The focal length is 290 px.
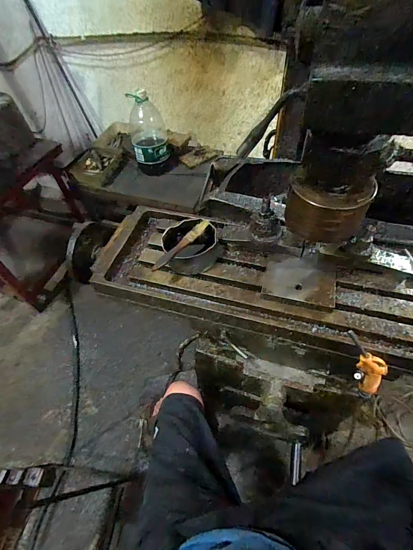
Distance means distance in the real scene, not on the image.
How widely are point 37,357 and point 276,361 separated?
128.2 centimetres

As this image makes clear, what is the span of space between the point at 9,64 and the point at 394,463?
2262 millimetres

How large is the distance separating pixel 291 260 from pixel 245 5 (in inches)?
50.26

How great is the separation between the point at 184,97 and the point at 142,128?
39.0 centimetres

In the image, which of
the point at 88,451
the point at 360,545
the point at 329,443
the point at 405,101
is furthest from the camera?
the point at 88,451

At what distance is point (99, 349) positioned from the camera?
1.450 meters

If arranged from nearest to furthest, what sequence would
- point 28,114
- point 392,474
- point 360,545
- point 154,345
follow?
point 360,545 < point 392,474 < point 154,345 < point 28,114

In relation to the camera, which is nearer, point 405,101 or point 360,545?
point 405,101

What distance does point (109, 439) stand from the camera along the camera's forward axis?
118.9 cm

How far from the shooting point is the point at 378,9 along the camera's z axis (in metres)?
0.247

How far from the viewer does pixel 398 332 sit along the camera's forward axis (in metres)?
0.496

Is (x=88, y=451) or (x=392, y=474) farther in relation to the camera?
(x=88, y=451)

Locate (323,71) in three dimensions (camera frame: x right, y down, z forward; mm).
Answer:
(116, -202, 290)

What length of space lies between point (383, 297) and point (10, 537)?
2.548 ft

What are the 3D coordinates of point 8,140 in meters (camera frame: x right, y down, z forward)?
(-0.874, -0.595, 1.292)

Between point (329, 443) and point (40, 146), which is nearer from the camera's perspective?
point (329, 443)

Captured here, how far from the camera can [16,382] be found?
1.365 metres

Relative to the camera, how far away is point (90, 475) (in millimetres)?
1111

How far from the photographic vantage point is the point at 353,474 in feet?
1.654

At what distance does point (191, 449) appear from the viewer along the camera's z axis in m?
0.567

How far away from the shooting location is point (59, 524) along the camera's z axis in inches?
40.98

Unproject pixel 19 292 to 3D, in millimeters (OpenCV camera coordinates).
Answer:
(-996, 93, 1560)

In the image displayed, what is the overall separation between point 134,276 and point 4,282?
131.9cm
